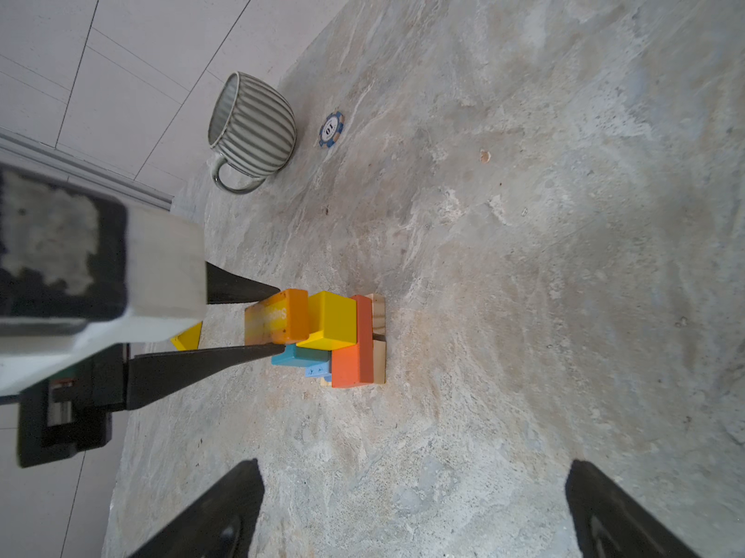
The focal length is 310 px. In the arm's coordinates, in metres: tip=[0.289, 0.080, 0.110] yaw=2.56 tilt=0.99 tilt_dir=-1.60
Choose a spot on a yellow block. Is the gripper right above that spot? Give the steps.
Yellow block: at (331, 319)
Spot straight below the gripper: (522, 449)
Gap right in the image ≈ -0.098 m
Gap up in the image ≈ 0.072 m
Image right, in the arm's axes = (cos(yaw), sin(yaw)) = (cos(2.56), sin(2.56)) = (-0.836, 0.549)
Image up, in the arm's axes = (-sin(yaw), cos(yaw)) = (-0.549, -0.836)
Move = gap right × image right + gap up × image up = -0.098 × (-0.836, 0.549) + 0.072 × (-0.549, -0.836) = (0.042, -0.114) m
New position = tip + move = (0.289, 0.080) + (0.042, -0.114) = (0.331, -0.034) m
Length of the move = √(0.042² + (-0.114)²) = 0.121 m
Lined up (within 0.02 m)? 0.121 ≥ 0.02, so no
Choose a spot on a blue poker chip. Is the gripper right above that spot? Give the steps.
Blue poker chip: at (331, 129)
Spot straight below the gripper: (522, 449)
Gap right in the image ≈ -0.173 m
Gap up in the image ≈ 0.300 m
Image right, in the arm's axes = (cos(yaw), sin(yaw)) = (cos(2.56), sin(2.56)) = (-0.836, 0.549)
Image up, in the arm's axes = (-sin(yaw), cos(yaw)) = (-0.549, -0.836)
Move = gap right × image right + gap up × image up = -0.173 × (-0.836, 0.549) + 0.300 × (-0.549, -0.836) = (-0.020, -0.346) m
New position = tip + move = (0.289, 0.080) + (-0.020, -0.346) = (0.269, -0.266) m
Length of the move = √((-0.020)² + (-0.346)²) = 0.347 m
Lined up (within 0.02 m)? 0.347 ≥ 0.02, so no
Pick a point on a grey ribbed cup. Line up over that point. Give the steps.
Grey ribbed cup: at (251, 126)
Spot straight below the gripper: (522, 449)
Gap right in the image ≈ -0.243 m
Gap up in the image ≈ 0.304 m
Image right, in the arm's axes = (cos(yaw), sin(yaw)) = (cos(2.56), sin(2.56)) = (-0.836, 0.549)
Image up, in the arm's axes = (-sin(yaw), cos(yaw)) = (-0.549, -0.836)
Move = gap right × image right + gap up × image up = -0.243 × (-0.836, 0.549) + 0.304 × (-0.549, -0.836) = (0.036, -0.388) m
New position = tip + move = (0.289, 0.080) + (0.036, -0.388) = (0.325, -0.308) m
Length of the move = √(0.036² + (-0.388)²) = 0.390 m
Already lined up (within 0.02 m)? 0.390 ≥ 0.02, so no
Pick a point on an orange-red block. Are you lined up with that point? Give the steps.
Orange-red block: at (351, 362)
Spot straight below the gripper: (522, 449)
Gap right in the image ≈ -0.103 m
Gap up in the image ≈ 0.049 m
Image right, in the arm's axes = (cos(yaw), sin(yaw)) = (cos(2.56), sin(2.56)) = (-0.836, 0.549)
Image up, in the arm's axes = (-sin(yaw), cos(yaw)) = (-0.549, -0.836)
Move = gap right × image right + gap up × image up = -0.103 × (-0.836, 0.549) + 0.049 × (-0.549, -0.836) = (0.059, -0.098) m
New position = tip + move = (0.289, 0.080) + (0.059, -0.098) = (0.348, -0.018) m
Length of the move = √(0.059² + (-0.098)²) = 0.114 m
Lined up (within 0.02 m)? 0.114 ≥ 0.02, so no
